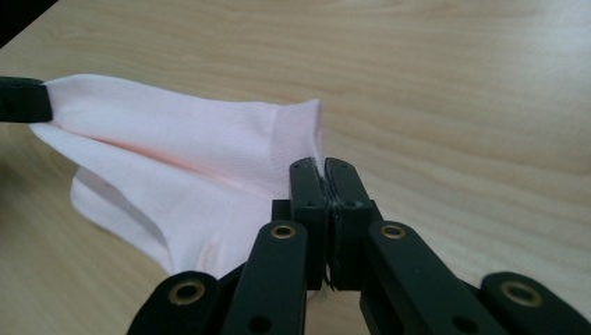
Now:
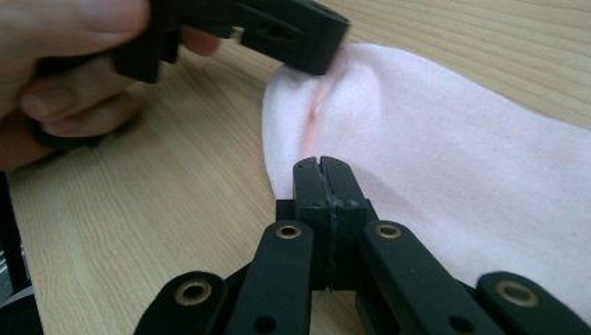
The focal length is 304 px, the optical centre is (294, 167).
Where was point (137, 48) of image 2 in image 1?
out of view
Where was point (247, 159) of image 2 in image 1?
[75, 215]
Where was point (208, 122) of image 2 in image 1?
[53, 196]
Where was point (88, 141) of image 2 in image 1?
out of view
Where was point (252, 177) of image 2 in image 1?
[78, 226]
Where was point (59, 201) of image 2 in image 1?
out of view
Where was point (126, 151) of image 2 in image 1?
out of view
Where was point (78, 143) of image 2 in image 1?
out of view
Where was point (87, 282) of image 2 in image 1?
out of view
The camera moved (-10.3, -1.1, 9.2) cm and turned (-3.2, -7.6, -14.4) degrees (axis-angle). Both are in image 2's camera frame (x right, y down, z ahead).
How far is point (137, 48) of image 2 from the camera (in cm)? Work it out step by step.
Same point in image 1: out of view, so can't triangulate
Depth by eye ≈ 11.7 cm
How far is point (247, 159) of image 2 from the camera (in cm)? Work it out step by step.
Same point in image 1: (75, 215)
Lens distortion: small
Without the rotation = (75, 215) rotated by (3.2, 7.6, 14.4) degrees = (129, 148)
Parallax in x = 129 − 247 = -118 px
Pixels from centre = 129 − 294 = -165 px
Depth = (focal length × move right − pixels from centre × move ahead) ÷ parallax = (304 × (-10.3) − (-165) × 9.2) ÷ (-118) = (-3131.2 − (-1518)) ÷ (-118) = -1613.2 ÷ (-118) = 13.7 cm
